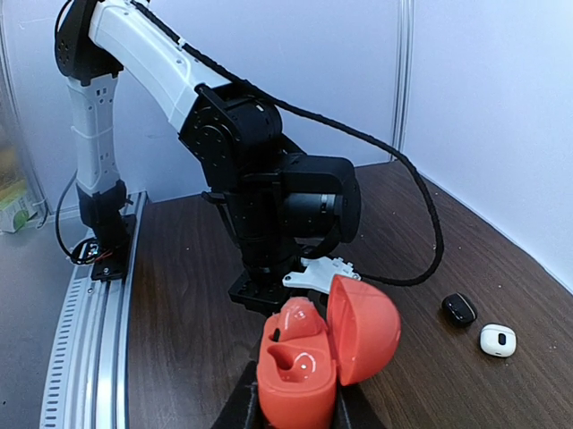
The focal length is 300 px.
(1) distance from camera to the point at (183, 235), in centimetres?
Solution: That's 55.8 cm.
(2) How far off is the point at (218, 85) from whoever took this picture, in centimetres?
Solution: Looks like 23.9 cm.
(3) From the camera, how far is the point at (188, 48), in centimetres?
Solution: Maybe 24.6 cm.
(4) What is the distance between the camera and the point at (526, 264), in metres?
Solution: Roughly 0.447 m.
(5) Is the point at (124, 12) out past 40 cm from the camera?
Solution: nope
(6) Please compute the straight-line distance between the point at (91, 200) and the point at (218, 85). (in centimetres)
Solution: That's roughly 33.1 cm.
